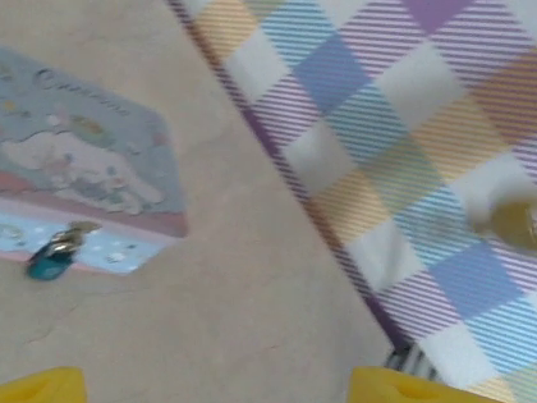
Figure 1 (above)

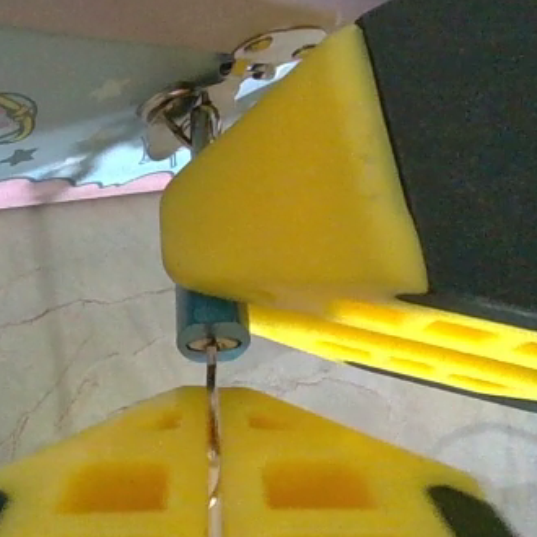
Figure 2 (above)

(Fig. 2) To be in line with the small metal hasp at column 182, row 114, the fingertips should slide 0.006 m left.
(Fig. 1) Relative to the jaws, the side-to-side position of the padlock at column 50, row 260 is 0.114 m left.
